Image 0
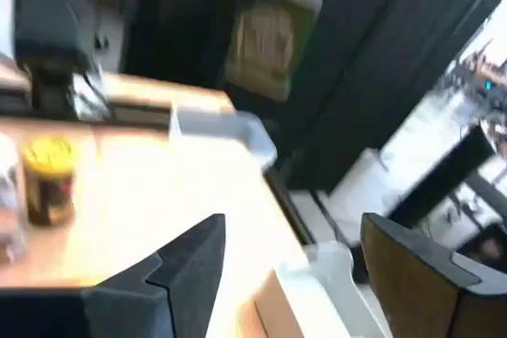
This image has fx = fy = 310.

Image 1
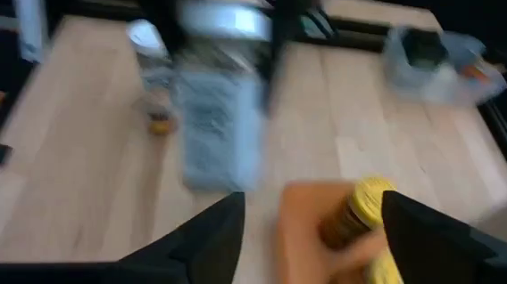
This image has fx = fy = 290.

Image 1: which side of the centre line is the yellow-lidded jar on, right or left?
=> Right.
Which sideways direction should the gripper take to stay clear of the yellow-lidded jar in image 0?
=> Right.
